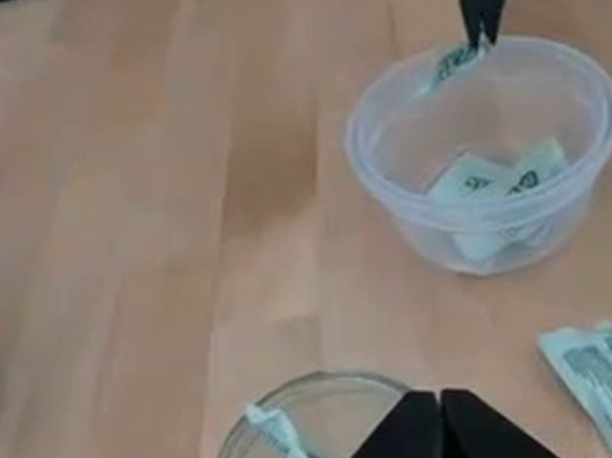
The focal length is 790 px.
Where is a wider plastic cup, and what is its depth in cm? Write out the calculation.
Pixel: (537, 98)
Opposite edges: (423, 255), (530, 40)
Size in pixels = √((530 - 423)² + (255 - 40)²) = 240 px
Real size ≈ 10.0 cm
Distance from the camera = focal length · real size / size in pixels = 790 · 10.0 / 240 = 32.9 cm
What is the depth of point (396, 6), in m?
0.469
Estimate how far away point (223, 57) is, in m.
0.470
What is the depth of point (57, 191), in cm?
41.5
